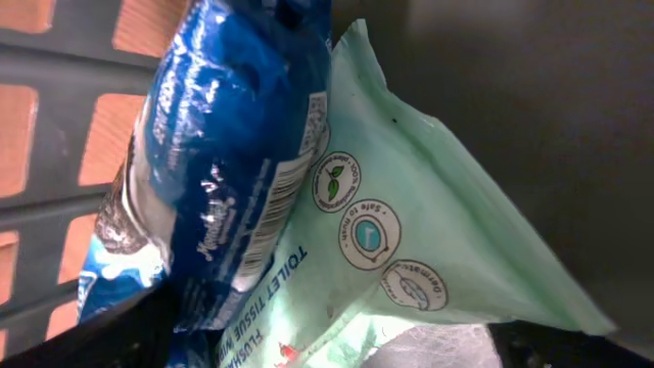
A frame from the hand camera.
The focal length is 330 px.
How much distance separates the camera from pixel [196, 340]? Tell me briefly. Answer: Maybe 3.6 in.
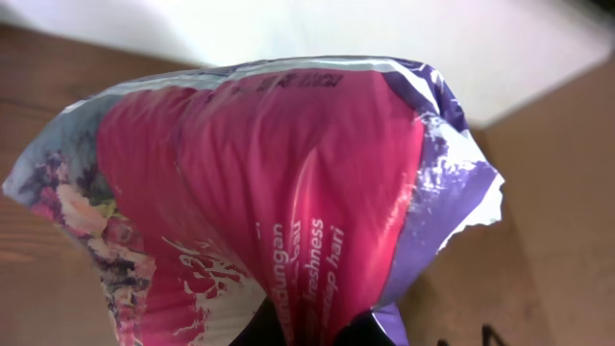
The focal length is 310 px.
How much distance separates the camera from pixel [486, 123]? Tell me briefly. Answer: Maybe 39.0 in.
